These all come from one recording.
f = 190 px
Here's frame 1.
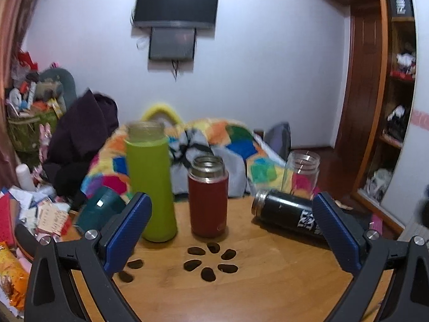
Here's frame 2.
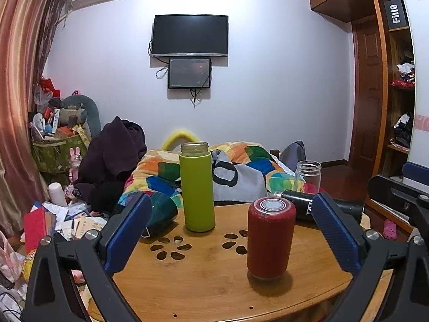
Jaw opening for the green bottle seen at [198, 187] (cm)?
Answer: 6.1 cm.
